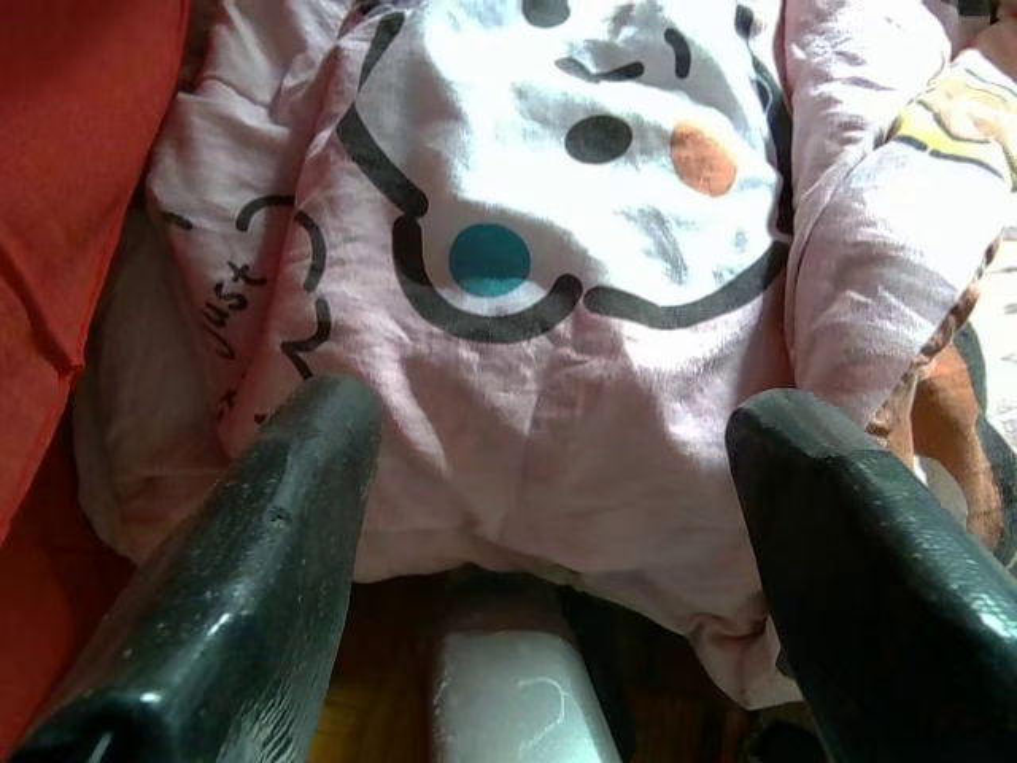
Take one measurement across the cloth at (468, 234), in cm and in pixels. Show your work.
Physical size ≈ 27.0 cm
Endpoints: (162, 134), (902, 376)
Apparent size = √((902 - 162)² + (376 - 134)²) = 779 px
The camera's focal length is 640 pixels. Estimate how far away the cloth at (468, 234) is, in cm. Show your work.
Depth = focal length · physical size / apparent size = 640 · 27.0 / 779 = 22.2 cm
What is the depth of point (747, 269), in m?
0.22
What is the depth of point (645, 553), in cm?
23.9
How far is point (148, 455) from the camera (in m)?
0.28
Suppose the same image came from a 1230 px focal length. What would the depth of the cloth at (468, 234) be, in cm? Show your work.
Depth = focal length · physical size / apparent size = 1230 · 27.0 / 779 = 42.6 cm
